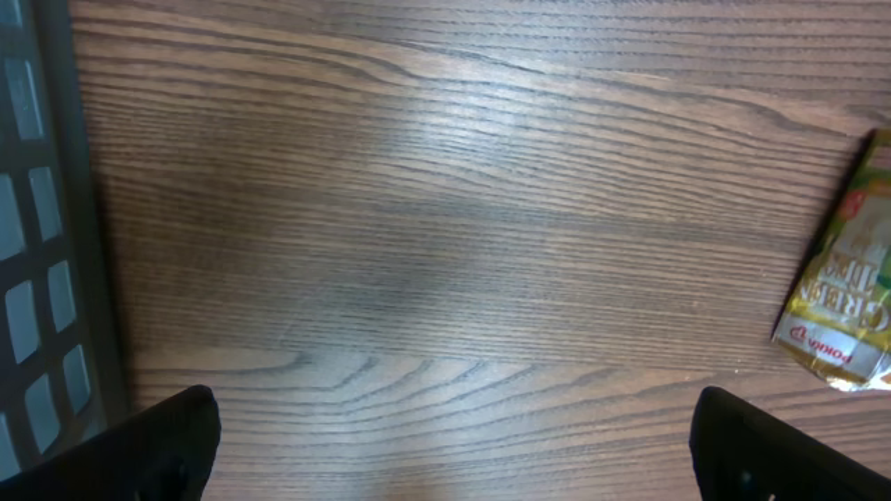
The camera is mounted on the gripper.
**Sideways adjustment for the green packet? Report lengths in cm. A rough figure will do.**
right: 22 centimeters

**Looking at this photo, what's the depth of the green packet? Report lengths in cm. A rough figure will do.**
25 centimeters

